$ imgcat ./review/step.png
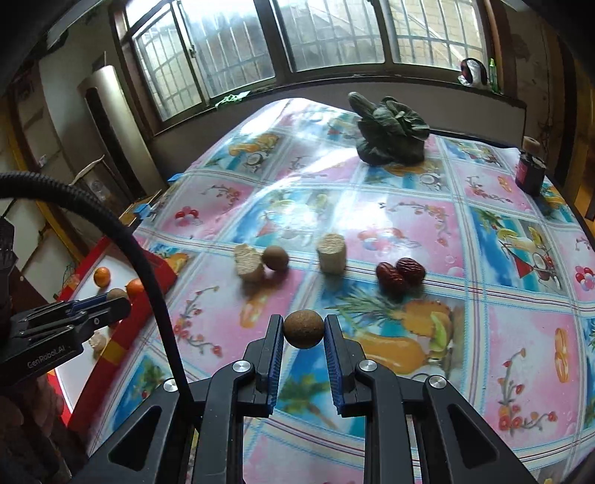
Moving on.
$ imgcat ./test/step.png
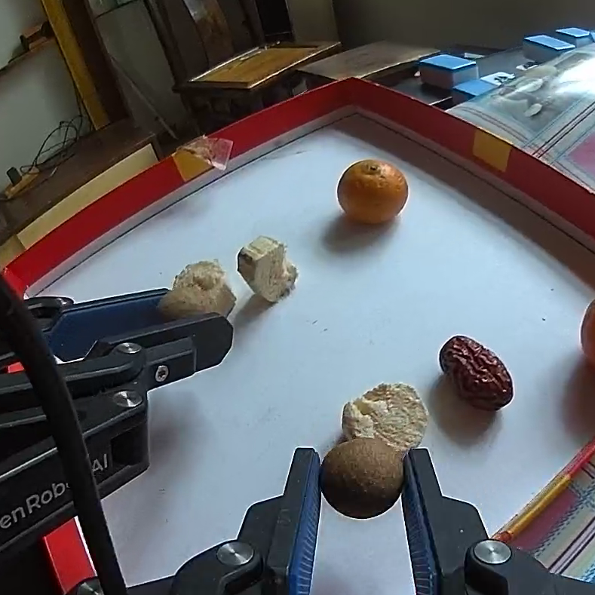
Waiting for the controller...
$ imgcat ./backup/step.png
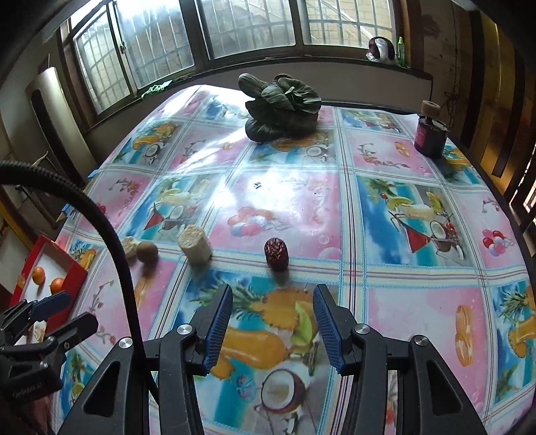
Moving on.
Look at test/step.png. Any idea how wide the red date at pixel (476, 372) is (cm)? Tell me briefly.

Best guess: 1.9 centimeters.

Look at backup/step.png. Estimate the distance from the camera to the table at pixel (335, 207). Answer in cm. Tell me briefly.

The table at pixel (335, 207) sits about 20.3 centimeters away.

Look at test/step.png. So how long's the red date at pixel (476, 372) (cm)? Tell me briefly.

I'd say 3.0 centimeters.

